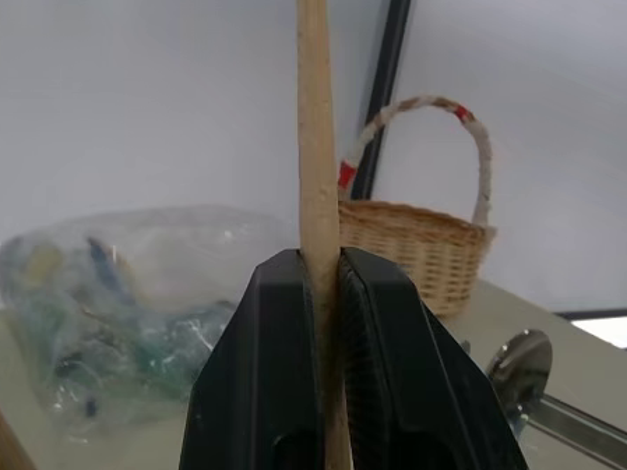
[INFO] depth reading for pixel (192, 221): 520 millimeters.
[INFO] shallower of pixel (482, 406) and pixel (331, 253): Pixel (482, 406).
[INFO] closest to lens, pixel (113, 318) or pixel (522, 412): Pixel (522, 412).
